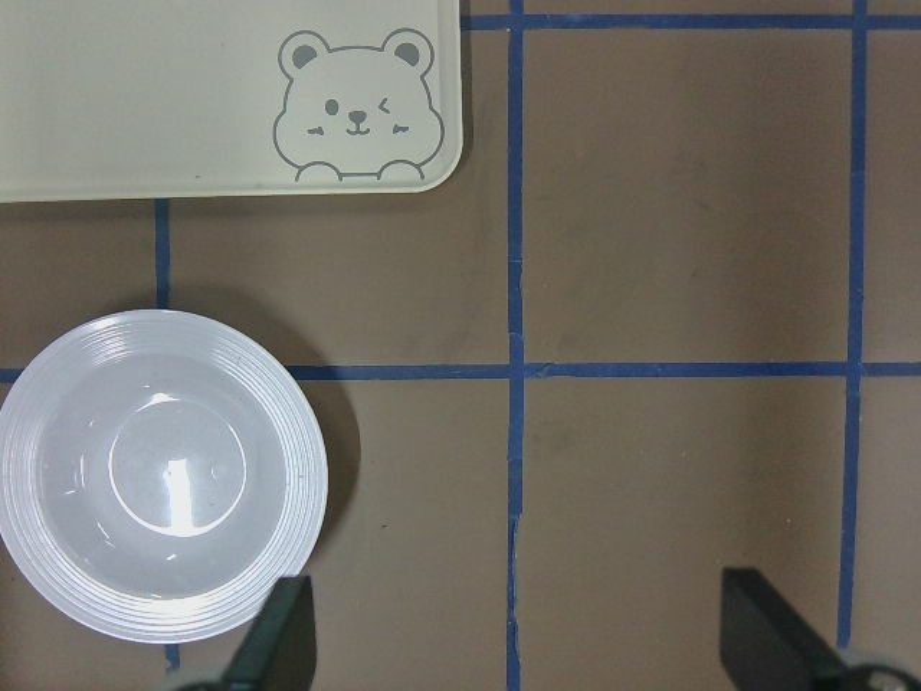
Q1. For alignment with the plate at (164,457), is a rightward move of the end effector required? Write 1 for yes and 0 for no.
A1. 0

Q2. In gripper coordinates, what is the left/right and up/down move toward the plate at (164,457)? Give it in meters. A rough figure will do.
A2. Left by 0.22 meters / down by 0.05 meters.

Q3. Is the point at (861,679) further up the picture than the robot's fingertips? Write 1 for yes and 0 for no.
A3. 0.

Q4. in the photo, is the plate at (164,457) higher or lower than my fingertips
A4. Higher.

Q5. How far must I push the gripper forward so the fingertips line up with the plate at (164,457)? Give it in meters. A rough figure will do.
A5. 0.30 meters.

